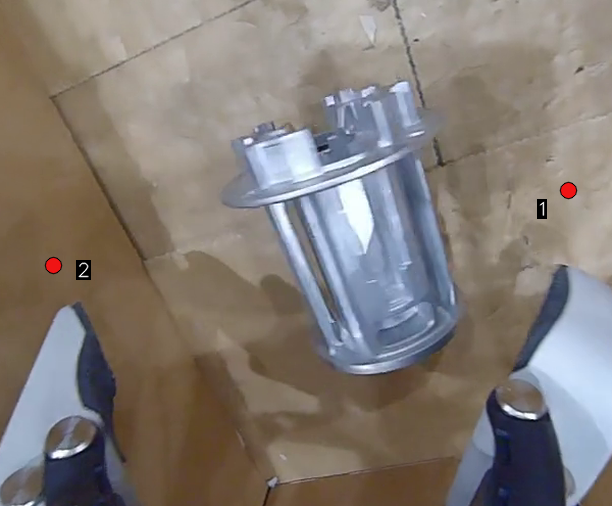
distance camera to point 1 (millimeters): 142
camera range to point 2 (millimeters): 145
